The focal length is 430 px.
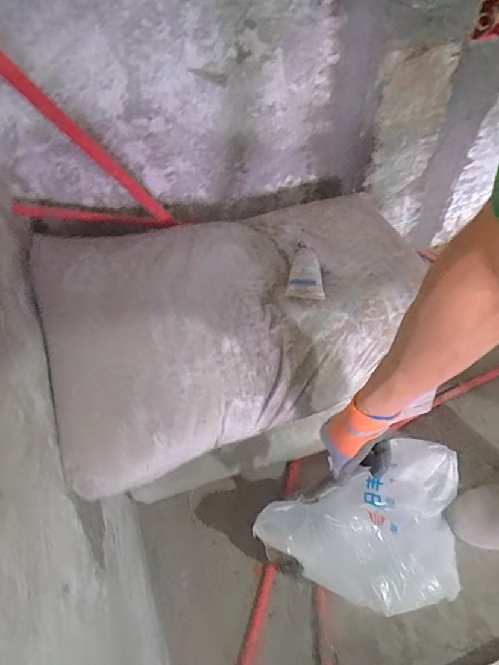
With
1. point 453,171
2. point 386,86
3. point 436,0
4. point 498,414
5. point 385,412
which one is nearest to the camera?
point 385,412

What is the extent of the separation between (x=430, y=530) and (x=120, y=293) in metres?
0.670

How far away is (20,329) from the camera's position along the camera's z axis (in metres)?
0.533

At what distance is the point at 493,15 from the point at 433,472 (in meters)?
0.845

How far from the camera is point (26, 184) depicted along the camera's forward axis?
2.270 feet

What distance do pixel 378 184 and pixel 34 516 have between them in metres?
0.925

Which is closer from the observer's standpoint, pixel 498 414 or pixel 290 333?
pixel 290 333

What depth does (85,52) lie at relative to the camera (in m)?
0.599

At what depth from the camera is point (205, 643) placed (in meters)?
0.728

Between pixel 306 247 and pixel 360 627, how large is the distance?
64.9cm

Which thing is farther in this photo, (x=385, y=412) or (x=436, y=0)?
(x=436, y=0)

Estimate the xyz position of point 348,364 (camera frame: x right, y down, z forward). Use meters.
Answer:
(0.144, 0.047, 0.628)

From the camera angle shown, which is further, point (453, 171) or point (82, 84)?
point (453, 171)

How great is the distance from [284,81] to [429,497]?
2.590 feet

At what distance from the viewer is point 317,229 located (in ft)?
2.542

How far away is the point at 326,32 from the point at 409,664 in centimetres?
102.2

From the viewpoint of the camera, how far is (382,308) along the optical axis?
0.638 metres

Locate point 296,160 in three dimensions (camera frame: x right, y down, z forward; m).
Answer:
(0.094, -0.346, 0.872)

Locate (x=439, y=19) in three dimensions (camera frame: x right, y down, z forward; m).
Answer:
(0.326, -0.539, 0.747)

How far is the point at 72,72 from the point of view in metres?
0.603

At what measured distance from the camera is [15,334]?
516 mm

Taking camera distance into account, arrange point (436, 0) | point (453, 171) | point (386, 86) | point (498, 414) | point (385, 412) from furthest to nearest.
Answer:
point (453, 171)
point (498, 414)
point (386, 86)
point (436, 0)
point (385, 412)

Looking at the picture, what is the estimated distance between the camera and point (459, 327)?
0.358 meters
